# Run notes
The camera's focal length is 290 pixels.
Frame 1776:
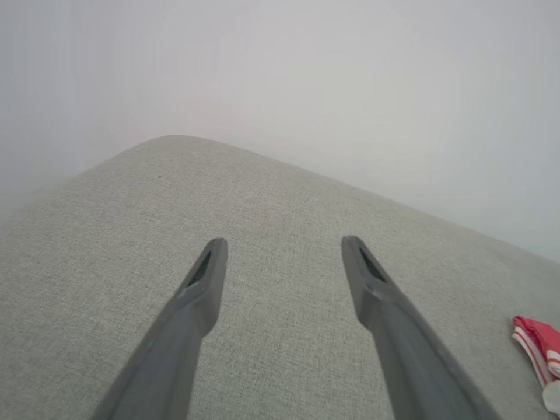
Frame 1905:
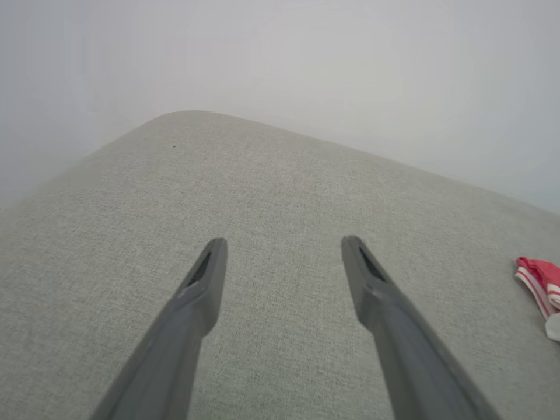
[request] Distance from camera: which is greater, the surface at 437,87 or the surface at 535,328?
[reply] That would be the surface at 437,87.
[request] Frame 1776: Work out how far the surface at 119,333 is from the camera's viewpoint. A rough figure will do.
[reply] 19 centimetres, roughly.
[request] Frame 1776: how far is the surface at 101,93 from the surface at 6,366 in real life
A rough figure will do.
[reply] About 60 centimetres apart.
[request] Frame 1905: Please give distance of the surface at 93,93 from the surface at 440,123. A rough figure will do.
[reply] Around 76 centimetres, point to point.
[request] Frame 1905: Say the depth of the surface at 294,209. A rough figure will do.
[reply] I'd estimate 30 centimetres.
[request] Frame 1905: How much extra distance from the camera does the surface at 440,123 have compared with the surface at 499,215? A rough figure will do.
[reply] 24 centimetres, approximately.
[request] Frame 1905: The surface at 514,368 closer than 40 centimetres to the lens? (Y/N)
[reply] Y
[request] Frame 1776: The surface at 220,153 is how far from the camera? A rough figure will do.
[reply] Maybe 44 centimetres.
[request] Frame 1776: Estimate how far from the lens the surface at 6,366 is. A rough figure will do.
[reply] 16 centimetres.
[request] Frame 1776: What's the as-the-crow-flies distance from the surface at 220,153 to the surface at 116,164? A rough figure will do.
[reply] Estimated: 14 centimetres.
